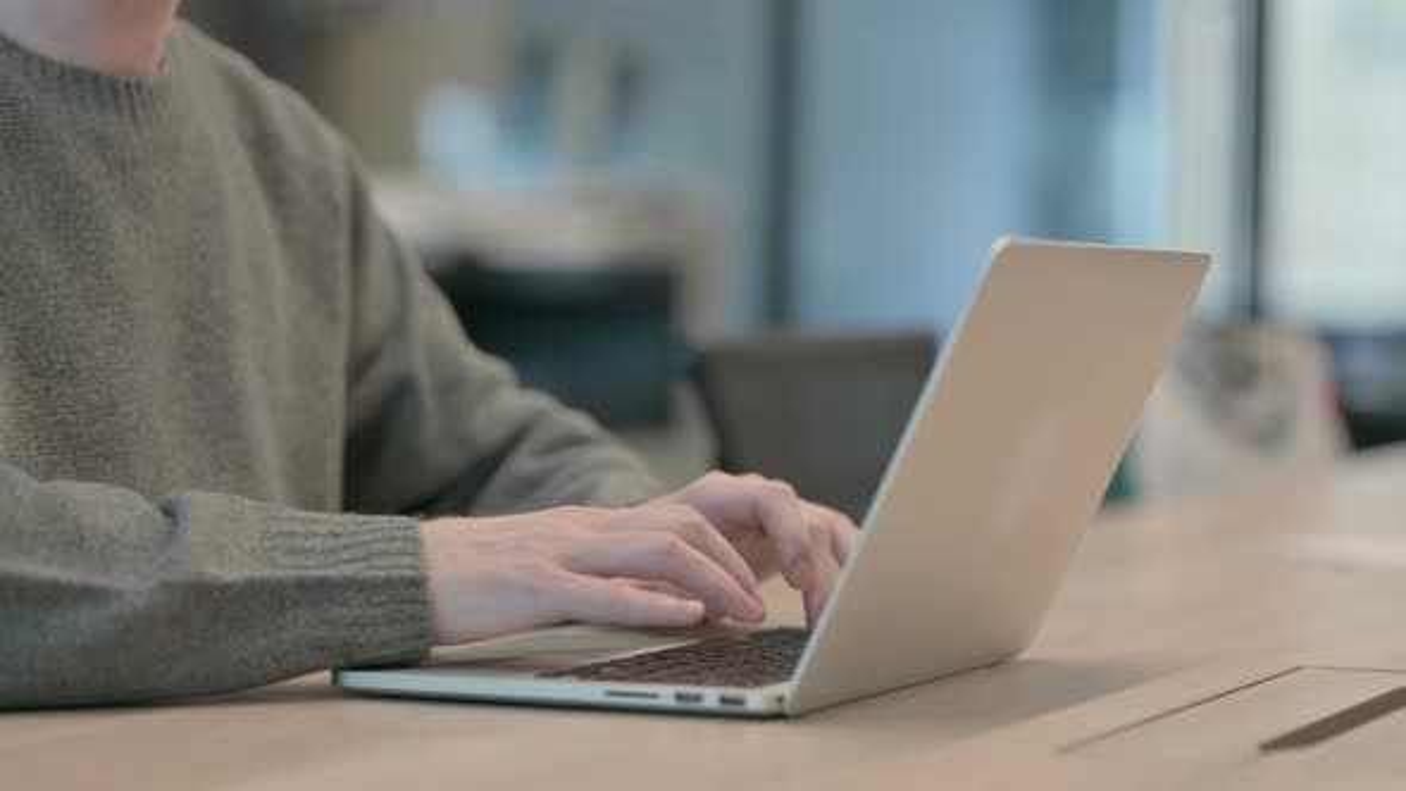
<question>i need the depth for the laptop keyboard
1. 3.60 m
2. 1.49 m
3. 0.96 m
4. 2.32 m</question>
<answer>2.</answer>
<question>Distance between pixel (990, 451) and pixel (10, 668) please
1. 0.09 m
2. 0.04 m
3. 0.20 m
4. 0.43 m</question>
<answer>4.</answer>
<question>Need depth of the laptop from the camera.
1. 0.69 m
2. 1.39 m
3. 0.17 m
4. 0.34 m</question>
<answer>2.</answer>
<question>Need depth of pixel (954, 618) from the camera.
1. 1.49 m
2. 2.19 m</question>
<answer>1.</answer>
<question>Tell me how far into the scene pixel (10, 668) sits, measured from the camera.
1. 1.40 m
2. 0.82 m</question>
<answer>1.</answer>
